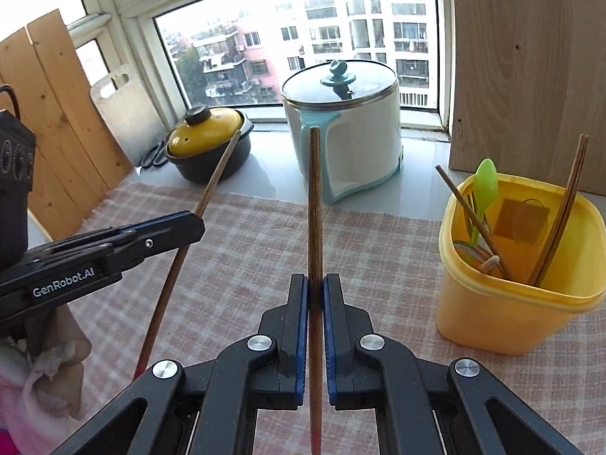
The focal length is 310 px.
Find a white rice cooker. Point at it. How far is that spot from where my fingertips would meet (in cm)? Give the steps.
Where the fingertips would meet: pixel (317, 288), depth ≈ 12.9 cm
White rice cooker: pixel (347, 98), depth ≈ 35.3 cm
Forward = object depth - fingertip depth = 35.3 - 12.9 = 22.4 cm
Right of the fingertips ≈ 3.7 cm
Down from the fingertips ≈ -16.3 cm
Straight-line distance = √(forward² + right² + down²) = √(22.4² + 3.7² + (-16.3)²) = 27.9 cm
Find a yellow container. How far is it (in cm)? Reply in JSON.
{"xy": [482, 311], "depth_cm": 19.4}
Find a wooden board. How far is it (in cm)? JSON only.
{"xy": [81, 118], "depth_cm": 49.2}
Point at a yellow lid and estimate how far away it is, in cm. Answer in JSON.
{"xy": [206, 127], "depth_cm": 49.2}
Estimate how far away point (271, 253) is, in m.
0.395
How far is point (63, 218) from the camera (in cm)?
48.4
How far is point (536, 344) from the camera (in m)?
0.205
